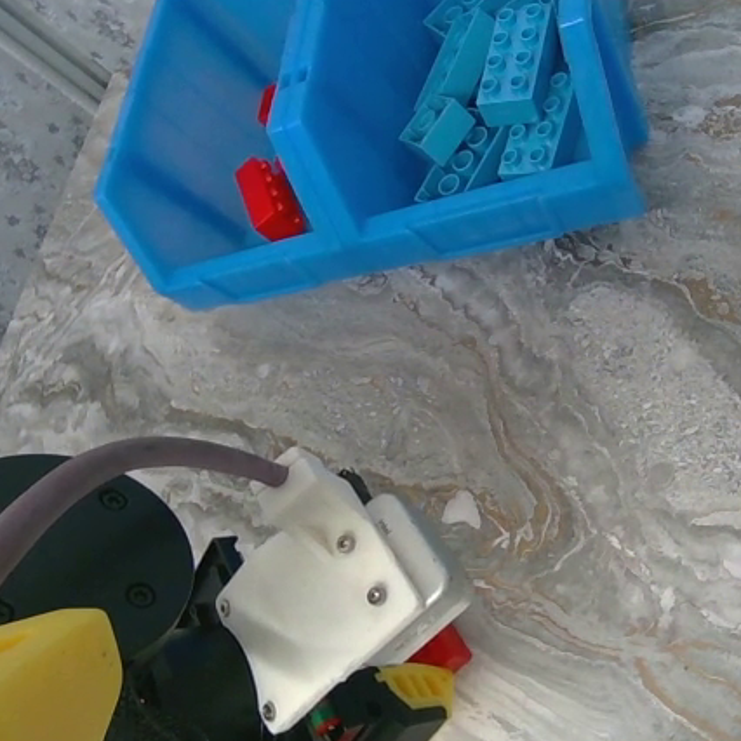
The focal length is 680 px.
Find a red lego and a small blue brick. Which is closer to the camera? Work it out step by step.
Red lego: at (267, 190), depth: about 45.6 cm
Small blue brick: at (526, 33), depth: about 37.1 cm
Depths: 37.1 < 45.6
Closer: small blue brick
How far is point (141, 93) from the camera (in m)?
0.432
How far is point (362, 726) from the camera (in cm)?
22.8
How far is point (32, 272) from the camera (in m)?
0.656
